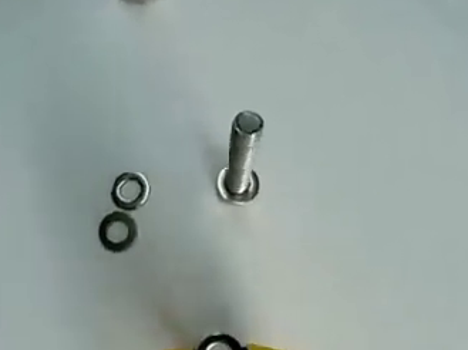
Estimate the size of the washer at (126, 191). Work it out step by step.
Physical size ≈ 2.0 cm
Opposite edges: (111, 191), (150, 191)
Size in the image = 150 − 111 = 39 px
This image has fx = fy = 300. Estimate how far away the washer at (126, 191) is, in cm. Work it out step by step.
Distance = focal length × physical size ÷ size in the image = 300 × 2.0 ÷ 39 = 15.4 cm
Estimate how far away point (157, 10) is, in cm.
17.9
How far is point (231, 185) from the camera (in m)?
0.133
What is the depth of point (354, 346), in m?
0.125
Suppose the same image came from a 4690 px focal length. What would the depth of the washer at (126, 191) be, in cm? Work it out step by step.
Distance = focal length × physical size ÷ size in the image = 4690 × 2.0 ÷ 39 = 240.5 cm
